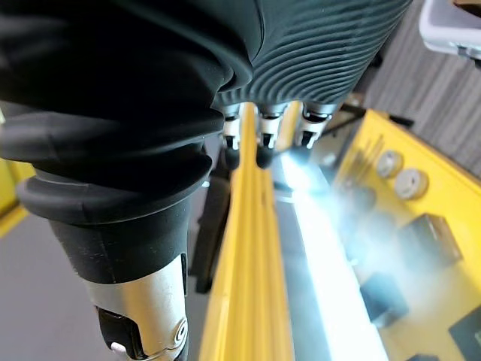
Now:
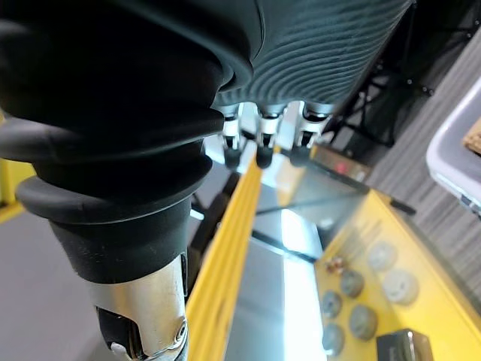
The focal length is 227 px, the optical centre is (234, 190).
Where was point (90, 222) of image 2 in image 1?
on the gripper
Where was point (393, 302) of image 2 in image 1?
[406, 199]
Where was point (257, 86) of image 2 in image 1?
on the gripper
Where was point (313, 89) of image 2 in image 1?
on the gripper
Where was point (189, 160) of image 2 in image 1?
on the gripper
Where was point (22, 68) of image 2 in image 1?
on the gripper
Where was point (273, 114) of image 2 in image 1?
on the gripper
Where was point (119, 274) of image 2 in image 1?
on the gripper
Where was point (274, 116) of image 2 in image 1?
on the gripper
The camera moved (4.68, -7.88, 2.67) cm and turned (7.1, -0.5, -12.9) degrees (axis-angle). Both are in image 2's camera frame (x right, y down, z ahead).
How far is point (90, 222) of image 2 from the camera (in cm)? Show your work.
Match in image 1: it moves with the camera, so can't triangulate
Depth ≈ 5.3 cm
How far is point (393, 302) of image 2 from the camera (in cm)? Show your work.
Match in image 1: (406, 199)
Lens distortion: small
With the camera's turn undone = (406, 199) rotated by (-7.1, 0.5, 12.9) degrees = (403, 267)
Parallax in y = 267 − 302 = -35 px
Pixels from centre = 267 − 190 = 77 px
Depth = (focal length × move down − pixels from centre × move ahead) / parallax = (227 × (-7.88) − 77 × 2.67) / (-35) = (-1788.76 − 205.59) / (-35) = -1994.35 / (-35) = 57.0 cm
